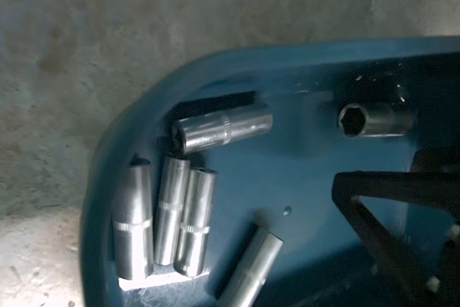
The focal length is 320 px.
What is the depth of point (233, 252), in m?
0.18
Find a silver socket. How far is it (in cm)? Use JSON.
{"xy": [201, 181], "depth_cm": 14.8}
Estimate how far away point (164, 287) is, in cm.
16.0
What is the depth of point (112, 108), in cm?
13.4
